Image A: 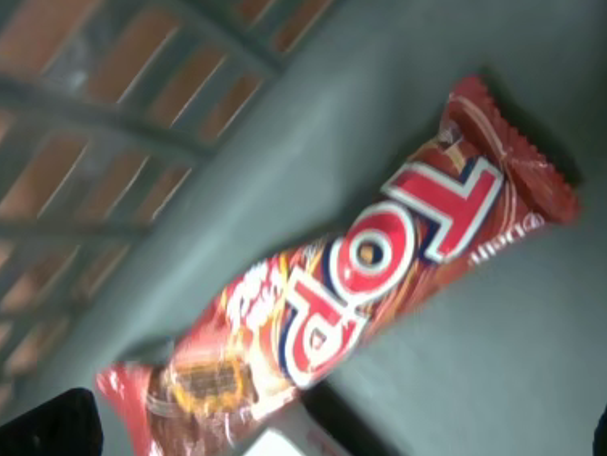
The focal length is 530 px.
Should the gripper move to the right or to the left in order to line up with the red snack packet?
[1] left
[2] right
2
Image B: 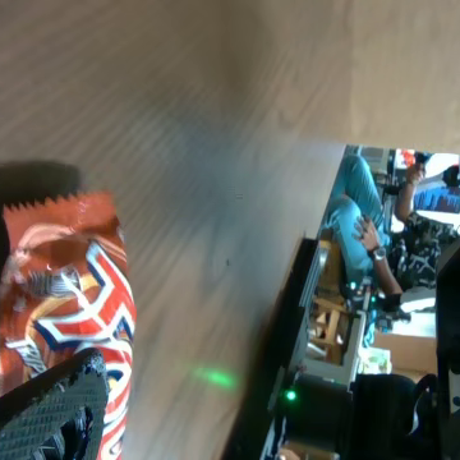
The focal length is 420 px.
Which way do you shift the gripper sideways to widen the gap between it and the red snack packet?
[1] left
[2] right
2
